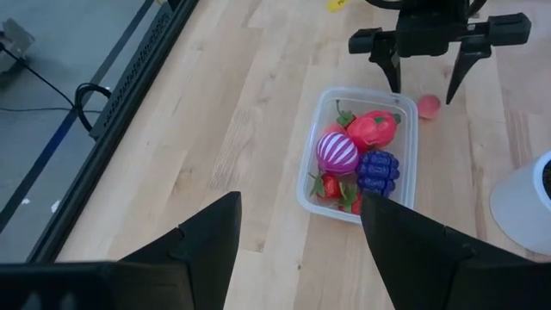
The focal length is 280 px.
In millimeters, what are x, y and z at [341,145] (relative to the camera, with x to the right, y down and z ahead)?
(74, -15, 324)

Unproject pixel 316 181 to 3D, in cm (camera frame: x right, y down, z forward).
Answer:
(4.6, 2.8, 33.5)

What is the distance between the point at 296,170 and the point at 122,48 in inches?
76.83

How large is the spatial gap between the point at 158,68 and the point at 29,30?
7.639 ft

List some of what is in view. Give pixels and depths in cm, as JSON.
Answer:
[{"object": "striped magenta ball", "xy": [337, 152], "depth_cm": 32.2}, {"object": "white pot", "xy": [525, 203], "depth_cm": 27.3}]

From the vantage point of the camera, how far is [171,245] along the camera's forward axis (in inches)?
2.51

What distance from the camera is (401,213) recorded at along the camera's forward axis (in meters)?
0.083

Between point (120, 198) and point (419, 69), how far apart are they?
1.577 feet

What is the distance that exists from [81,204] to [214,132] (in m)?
0.203

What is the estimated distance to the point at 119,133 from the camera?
0.422 meters

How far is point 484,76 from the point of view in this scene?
41.3 centimetres

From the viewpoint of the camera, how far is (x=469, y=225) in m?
0.319

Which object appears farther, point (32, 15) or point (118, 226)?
point (32, 15)

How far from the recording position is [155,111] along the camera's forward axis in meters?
0.441

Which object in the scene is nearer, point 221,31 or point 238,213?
point 238,213

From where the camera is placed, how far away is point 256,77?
45.5cm

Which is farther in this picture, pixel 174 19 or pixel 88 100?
pixel 88 100

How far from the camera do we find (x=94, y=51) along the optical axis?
1.848 metres
